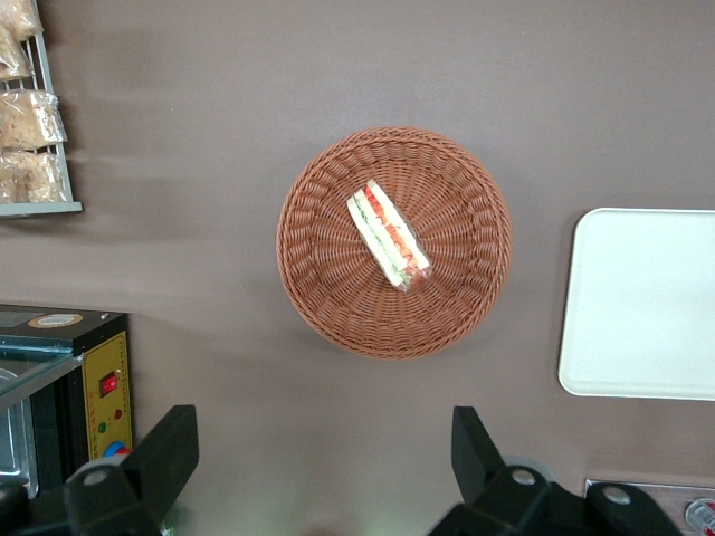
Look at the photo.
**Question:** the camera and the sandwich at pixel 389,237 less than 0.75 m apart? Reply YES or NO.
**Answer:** YES

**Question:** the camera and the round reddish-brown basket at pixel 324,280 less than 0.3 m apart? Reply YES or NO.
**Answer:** NO

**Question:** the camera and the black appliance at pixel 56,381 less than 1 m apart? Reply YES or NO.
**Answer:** YES

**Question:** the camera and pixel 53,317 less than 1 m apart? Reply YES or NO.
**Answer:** YES

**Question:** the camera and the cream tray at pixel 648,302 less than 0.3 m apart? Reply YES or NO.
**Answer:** NO

